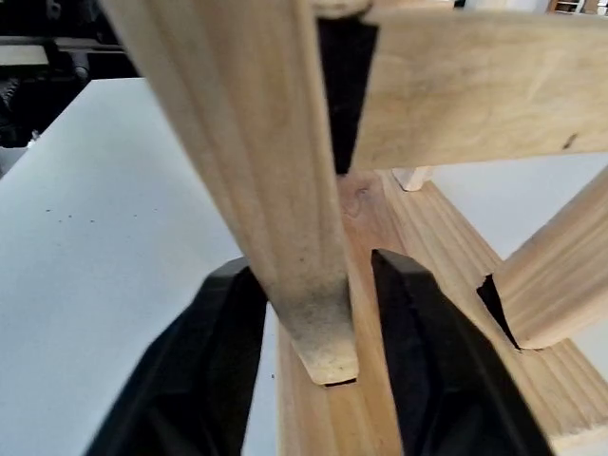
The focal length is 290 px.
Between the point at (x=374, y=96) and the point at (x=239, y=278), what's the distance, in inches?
Close to 2.0 in.
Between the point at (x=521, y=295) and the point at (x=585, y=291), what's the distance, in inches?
Close to 0.9 in.
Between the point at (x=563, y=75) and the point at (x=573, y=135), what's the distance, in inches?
Close to 0.6 in.
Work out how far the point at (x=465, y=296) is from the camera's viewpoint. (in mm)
148 mm or so.
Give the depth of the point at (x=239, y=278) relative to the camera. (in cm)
Estimated at 7.3 cm.
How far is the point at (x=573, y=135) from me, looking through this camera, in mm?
Somewhere near 64 mm.
